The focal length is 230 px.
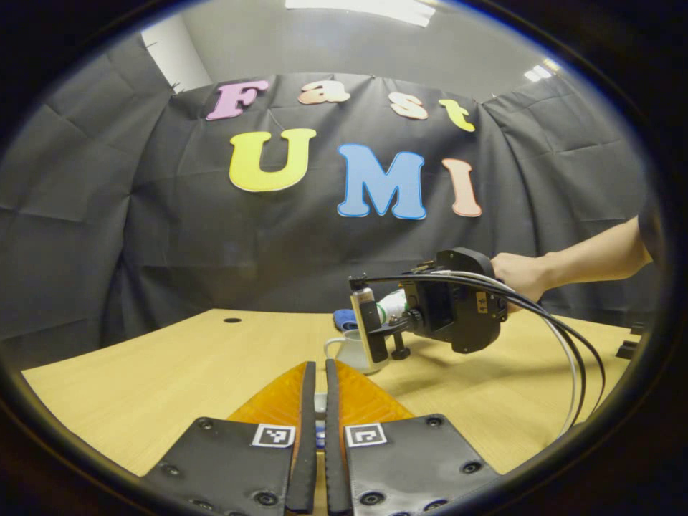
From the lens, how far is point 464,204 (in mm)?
923

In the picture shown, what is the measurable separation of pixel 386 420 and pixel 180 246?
3.120 ft

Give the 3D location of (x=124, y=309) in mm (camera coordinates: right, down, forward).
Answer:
(-1019, 282, 660)

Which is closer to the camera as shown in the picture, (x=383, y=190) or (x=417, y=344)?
(x=417, y=344)

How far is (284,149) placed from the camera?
2.617 ft

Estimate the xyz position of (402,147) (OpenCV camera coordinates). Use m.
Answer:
(0.272, -0.546, 0.874)

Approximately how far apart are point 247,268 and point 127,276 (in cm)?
62.3

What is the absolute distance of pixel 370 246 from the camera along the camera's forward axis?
857 mm

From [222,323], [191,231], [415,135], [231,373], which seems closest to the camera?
[231,373]

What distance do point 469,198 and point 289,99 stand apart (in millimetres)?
997

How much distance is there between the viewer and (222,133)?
0.754 metres

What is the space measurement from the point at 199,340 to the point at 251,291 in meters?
0.353

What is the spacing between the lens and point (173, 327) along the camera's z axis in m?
0.513

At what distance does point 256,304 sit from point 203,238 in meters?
0.364

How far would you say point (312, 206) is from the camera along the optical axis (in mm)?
816

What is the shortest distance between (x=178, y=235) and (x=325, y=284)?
641 millimetres

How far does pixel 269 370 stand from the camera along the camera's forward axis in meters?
0.366

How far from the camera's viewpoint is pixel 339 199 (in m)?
0.832

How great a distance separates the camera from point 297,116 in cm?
80.9

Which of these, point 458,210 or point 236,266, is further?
point 458,210

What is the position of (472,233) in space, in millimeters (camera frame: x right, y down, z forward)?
(601, -125, 931)

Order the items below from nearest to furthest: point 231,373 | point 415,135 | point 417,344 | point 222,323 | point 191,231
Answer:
point 231,373 < point 417,344 < point 222,323 < point 191,231 < point 415,135
